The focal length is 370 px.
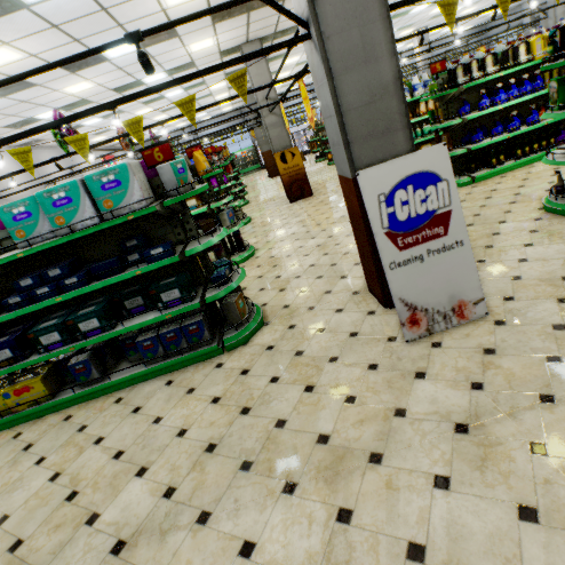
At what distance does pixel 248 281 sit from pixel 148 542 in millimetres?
4438

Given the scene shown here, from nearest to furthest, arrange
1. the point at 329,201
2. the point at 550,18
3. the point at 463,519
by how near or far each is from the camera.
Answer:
1. the point at 463,519
2. the point at 329,201
3. the point at 550,18

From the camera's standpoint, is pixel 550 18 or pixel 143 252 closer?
pixel 143 252

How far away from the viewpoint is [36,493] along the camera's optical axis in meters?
3.35

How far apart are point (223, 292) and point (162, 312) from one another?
743 millimetres

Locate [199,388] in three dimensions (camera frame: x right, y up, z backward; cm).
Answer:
(-90, -115, -402)

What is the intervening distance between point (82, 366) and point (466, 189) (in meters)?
7.48

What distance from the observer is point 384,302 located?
166 inches

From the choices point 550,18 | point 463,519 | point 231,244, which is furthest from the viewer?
point 550,18

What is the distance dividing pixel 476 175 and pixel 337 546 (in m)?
7.61

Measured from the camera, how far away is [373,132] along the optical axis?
11.5ft

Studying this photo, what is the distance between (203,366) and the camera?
14.5ft

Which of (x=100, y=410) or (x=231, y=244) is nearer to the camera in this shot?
(x=100, y=410)

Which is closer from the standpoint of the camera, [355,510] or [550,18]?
[355,510]

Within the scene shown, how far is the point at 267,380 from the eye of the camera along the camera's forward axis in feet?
12.3

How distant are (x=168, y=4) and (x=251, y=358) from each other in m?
6.86

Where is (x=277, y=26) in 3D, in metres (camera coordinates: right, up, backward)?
(-0.15, 7.51, -10.54)

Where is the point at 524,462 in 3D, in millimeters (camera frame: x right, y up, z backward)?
(1443, -1071, -2197)

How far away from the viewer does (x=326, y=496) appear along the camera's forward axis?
95.0 inches

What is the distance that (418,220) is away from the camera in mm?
3347

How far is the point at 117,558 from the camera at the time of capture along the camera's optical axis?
8.23 feet

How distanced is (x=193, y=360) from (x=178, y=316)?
2.01 ft

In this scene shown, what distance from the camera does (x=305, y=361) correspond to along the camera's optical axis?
383 cm
